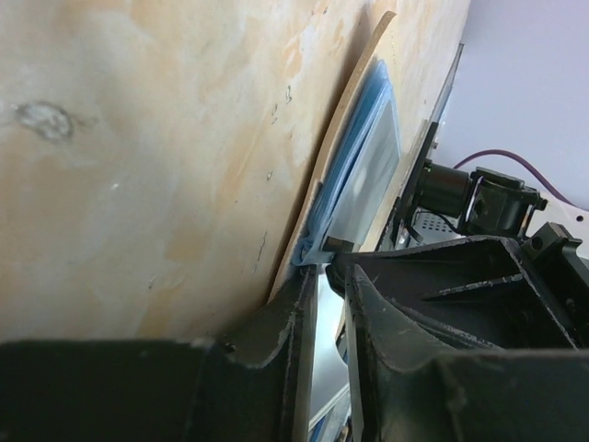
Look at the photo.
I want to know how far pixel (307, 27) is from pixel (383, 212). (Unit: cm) 27.5 centimeters
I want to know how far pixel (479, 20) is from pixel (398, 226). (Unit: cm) 41.0 centimeters
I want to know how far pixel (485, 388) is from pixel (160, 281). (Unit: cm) 5.3 centimeters
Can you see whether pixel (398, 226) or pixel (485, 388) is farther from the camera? pixel (398, 226)
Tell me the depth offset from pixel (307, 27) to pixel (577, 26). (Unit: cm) 48.0 centimeters
